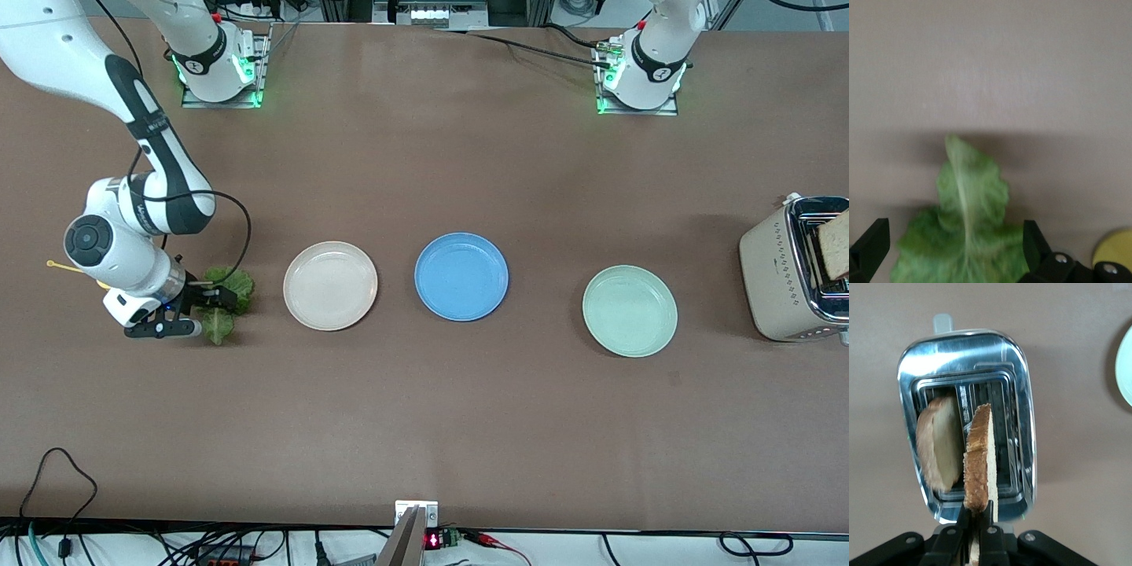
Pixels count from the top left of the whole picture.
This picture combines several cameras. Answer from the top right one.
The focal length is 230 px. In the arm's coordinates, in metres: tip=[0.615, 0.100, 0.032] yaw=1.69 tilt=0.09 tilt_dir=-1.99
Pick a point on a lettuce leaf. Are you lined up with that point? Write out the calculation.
Lettuce leaf: at (969, 217)
Going straight down, the gripper lands at: (962, 214)
Offset right in the image ≈ 0.007 m
Offset up in the image ≈ -0.003 m
Image right, in the arm's axes = (cos(yaw), sin(yaw)) = (cos(1.69), sin(1.69)) = (-0.119, 0.993)
Image up, in the arm's axes = (-sin(yaw), cos(yaw)) = (-0.993, -0.119)
Move = offset right × image right + offset up × image up = 0.007 × (-0.119, 0.993) + (-0.003) × (-0.993, -0.119) = (0.002, 0.007) m
New position = tip + move = (0.615, 0.100) + (0.002, 0.007) = (0.617, 0.107) m
Length of the move = √(0.002² + 0.007²) = 0.007 m
Lined up (within 0.02 m)? 0.007 < 0.02, so yes
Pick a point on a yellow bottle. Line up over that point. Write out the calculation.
Yellow bottle: at (1128, 250)
Going straight down, the gripper lands at: (962, 214)
Offset right in the image ≈ 0.137 m
Offset up in the image ≈ -0.032 m
Image right, in the arm's axes = (cos(yaw), sin(yaw)) = (cos(1.69), sin(1.69)) = (-0.119, 0.993)
Image up, in the arm's axes = (-sin(yaw), cos(yaw)) = (-0.993, -0.119)
Move = offset right × image right + offset up × image up = 0.137 × (-0.119, 0.993) + (-0.032) × (-0.993, -0.119) = (0.015, 0.140) m
New position = tip + move = (0.615, 0.100) + (0.015, 0.140) = (0.630, 0.240) m
Length of the move = √(0.015² + 0.140²) = 0.141 m
Lined up to begin with (within 0.02 m)? 0.141 ≥ 0.02, so no
